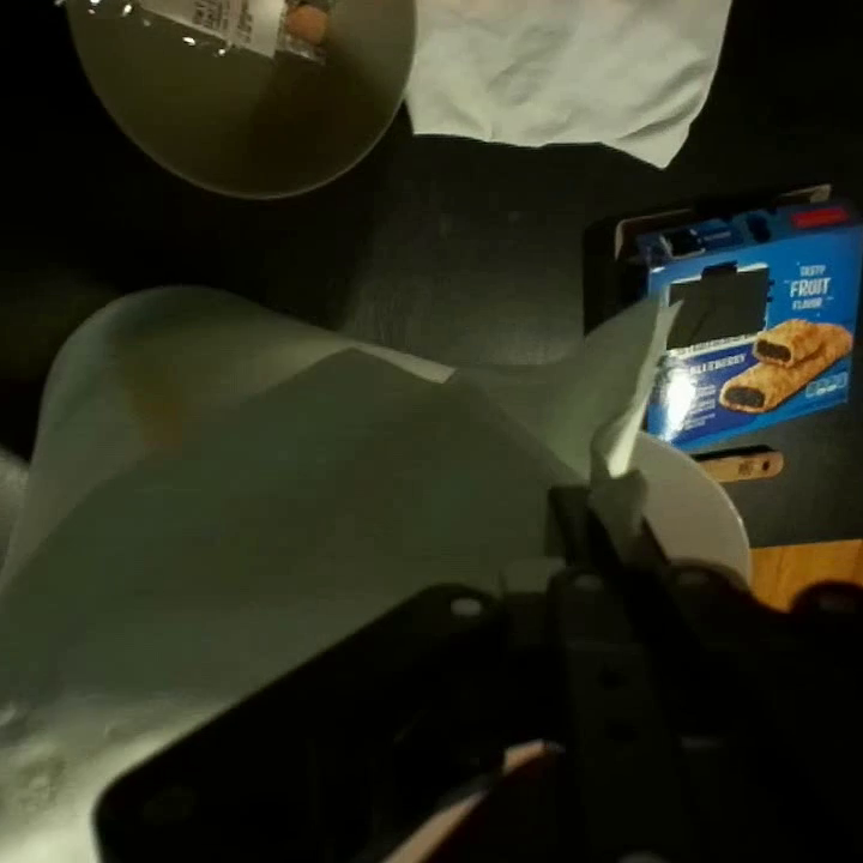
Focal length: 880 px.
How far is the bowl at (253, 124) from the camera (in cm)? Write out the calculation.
Real span ≈ 14.6 cm
Edges: (100, 99), (400, 99)
Span in pixels = 400 - 100 = 300 px
Depth = focal length × real span / span in pixels = 880 × 14.6 / 300 = 42.8 cm
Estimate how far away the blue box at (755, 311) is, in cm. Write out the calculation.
Real span ≈ 16.8 cm
Edges: (751, 211), (761, 428)
Span in pixels = √((761 - 751)² + (428 - 211)²) = 217 px
Depth = focal length × real span / span in pixels = 880 × 16.8 / 217 = 68.1 cm
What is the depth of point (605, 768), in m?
0.082
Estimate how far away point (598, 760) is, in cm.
8.3
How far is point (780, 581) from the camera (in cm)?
211.6
